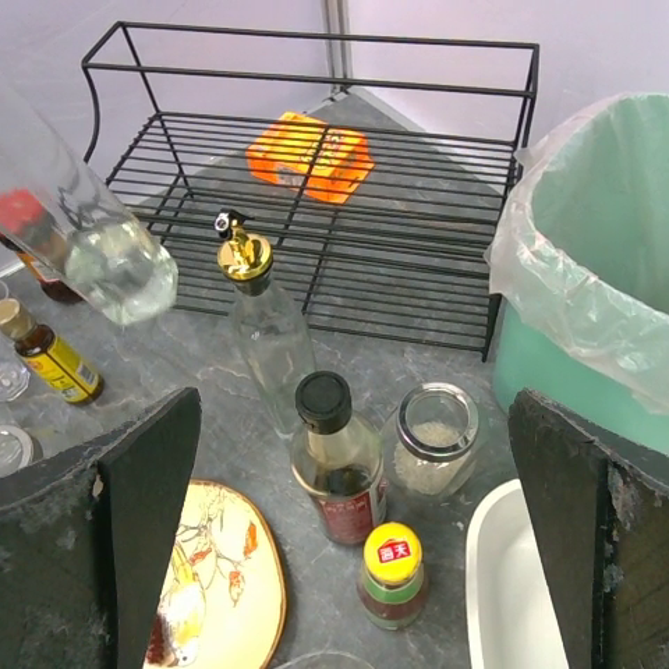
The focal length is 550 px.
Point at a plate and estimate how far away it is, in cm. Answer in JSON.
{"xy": [220, 606], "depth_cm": 46.6}
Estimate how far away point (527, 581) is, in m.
0.47
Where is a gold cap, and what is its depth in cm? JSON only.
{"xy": [7, 314], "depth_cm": 47.5}
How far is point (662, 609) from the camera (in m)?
0.08
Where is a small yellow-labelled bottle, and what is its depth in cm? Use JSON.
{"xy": [48, 354], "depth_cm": 51.7}
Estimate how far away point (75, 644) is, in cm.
8.5
